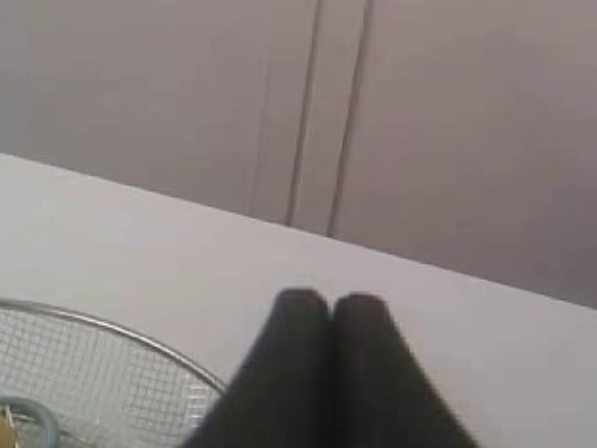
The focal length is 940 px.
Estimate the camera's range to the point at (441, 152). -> About 111.9cm.
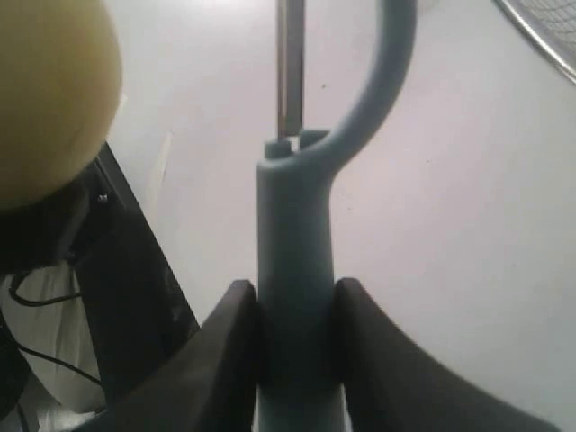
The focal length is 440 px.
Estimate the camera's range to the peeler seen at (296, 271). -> About 10.4cm.
